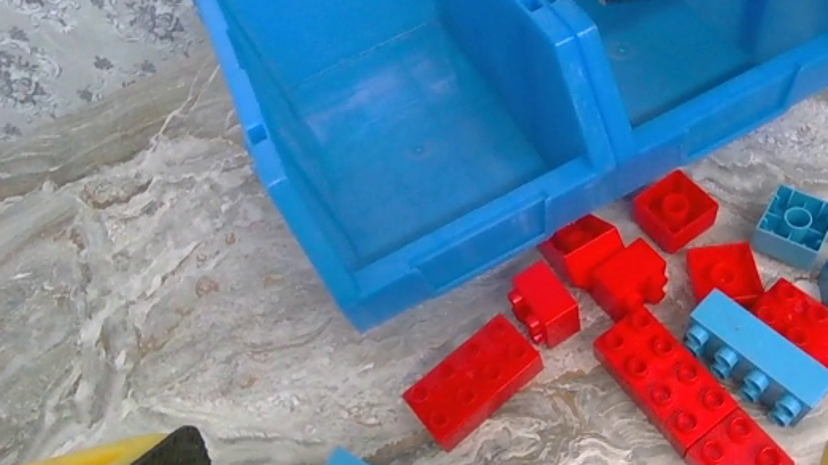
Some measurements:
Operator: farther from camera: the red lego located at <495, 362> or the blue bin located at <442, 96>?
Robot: the blue bin
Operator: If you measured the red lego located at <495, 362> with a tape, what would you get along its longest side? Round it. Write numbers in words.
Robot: six centimetres
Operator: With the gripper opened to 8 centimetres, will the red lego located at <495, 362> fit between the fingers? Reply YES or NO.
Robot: YES
